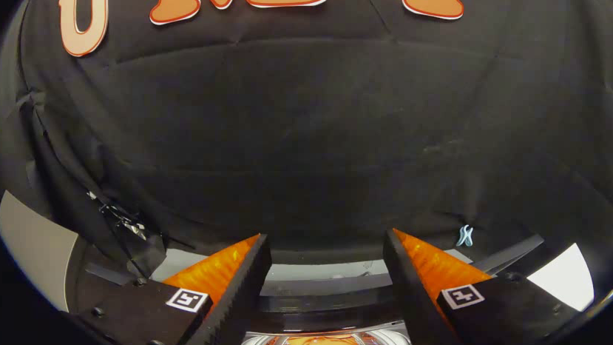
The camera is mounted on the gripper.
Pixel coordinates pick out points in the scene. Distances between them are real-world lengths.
The Euclidean distance from the spot at 456,88 to the spot at 208,74 measures 56.8 cm.
The direct distance between the spot at 272,135 and the spot at 287,185 works out to 18.2 cm.
The photo places the spot at 272,135 at a depth of 54.0 cm.
